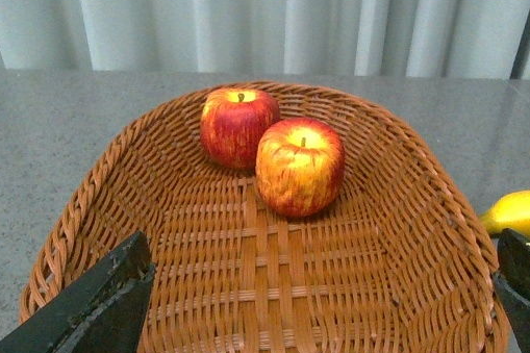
Tell me how much farther the gripper must advance to line up with the apple basket @ (366, 294).
[A] 14.8cm [B] 30.1cm [C] 21.1cm [D] 10.3cm
D

What lateral offset separates the apple basket @ (366, 294) from the gripper's fingertips?
[A] 4.6cm to the left [B] 4.6cm to the right
B

